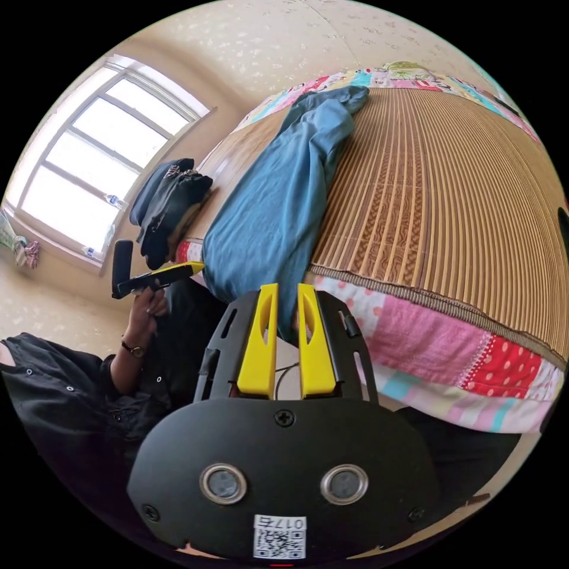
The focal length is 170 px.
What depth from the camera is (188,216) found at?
47.6 centimetres

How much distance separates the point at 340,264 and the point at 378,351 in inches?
4.12

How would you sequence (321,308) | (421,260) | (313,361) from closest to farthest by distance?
(313,361)
(321,308)
(421,260)

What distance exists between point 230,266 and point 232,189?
10.78 inches

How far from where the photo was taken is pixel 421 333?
123 mm

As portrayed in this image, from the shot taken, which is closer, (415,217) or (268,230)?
(415,217)

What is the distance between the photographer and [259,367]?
6.6 centimetres

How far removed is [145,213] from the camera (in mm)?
517

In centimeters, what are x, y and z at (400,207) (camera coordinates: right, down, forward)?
(14.2, -10.3, 16.2)

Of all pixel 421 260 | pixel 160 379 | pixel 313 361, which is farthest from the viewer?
pixel 160 379

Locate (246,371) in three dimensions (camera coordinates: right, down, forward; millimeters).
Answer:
(-17, 34, 64)

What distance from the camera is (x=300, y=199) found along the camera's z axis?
239mm

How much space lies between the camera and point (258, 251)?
0.25 m

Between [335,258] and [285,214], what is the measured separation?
0.364 feet

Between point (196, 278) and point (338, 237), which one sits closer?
point (338, 237)

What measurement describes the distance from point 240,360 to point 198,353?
1.121 ft

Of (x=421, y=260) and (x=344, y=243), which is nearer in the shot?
(x=421, y=260)

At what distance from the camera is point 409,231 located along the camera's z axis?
150 millimetres

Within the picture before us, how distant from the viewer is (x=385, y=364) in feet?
0.49

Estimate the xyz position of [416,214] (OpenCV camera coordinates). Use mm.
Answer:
(154, -91, 149)

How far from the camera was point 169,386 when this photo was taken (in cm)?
27.1

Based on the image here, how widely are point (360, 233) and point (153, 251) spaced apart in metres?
0.61

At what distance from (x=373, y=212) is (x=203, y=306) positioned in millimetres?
427
